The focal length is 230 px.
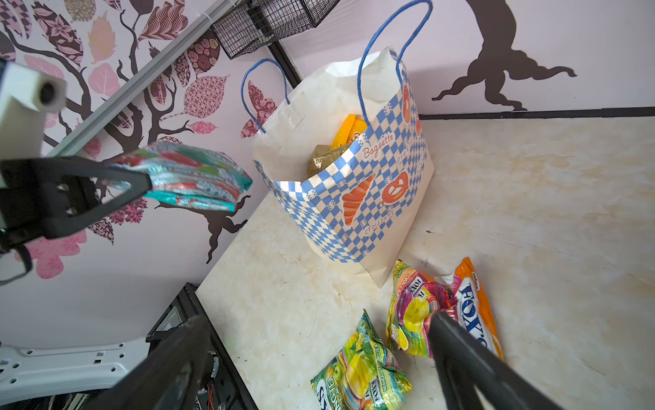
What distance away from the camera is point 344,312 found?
16.82 inches

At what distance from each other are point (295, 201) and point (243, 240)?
1.655 ft

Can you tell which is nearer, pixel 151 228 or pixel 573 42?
pixel 573 42

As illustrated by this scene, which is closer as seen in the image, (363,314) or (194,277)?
(363,314)

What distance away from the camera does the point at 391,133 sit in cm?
28.1

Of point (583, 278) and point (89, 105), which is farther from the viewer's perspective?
point (89, 105)

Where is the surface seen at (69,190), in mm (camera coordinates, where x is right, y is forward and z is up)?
(-226, 209, 3)

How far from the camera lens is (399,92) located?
0.27 m

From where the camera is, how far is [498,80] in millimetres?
491

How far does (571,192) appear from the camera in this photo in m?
0.36

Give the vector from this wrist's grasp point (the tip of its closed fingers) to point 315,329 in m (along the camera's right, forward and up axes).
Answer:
(-0.005, 0.344, -0.191)

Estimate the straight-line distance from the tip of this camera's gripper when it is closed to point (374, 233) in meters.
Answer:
0.27

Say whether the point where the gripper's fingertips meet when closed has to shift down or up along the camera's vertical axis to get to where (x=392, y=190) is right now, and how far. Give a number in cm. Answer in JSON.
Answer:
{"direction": "up", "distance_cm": 5.6}

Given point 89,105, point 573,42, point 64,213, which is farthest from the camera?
point 89,105

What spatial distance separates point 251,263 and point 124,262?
34.4 centimetres

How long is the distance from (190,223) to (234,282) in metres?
0.24

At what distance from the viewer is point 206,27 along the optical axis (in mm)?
615

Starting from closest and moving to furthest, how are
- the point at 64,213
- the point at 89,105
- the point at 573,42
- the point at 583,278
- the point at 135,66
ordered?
the point at 64,213 < the point at 583,278 < the point at 573,42 < the point at 89,105 < the point at 135,66

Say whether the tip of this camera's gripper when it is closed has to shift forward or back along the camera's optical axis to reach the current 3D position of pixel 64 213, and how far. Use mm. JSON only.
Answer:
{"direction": "forward", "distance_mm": 113}

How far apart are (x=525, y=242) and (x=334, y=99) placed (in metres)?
0.41

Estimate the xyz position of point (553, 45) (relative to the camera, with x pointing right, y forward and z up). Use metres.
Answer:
(0.419, 0.408, 0.247)

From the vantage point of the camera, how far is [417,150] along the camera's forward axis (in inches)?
14.03

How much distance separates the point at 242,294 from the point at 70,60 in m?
0.62

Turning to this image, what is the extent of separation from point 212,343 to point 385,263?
0.44m

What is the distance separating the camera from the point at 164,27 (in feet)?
1.92

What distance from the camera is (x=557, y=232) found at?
1.104ft

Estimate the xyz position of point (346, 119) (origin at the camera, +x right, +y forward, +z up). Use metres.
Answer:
(0.062, 0.503, 0.153)
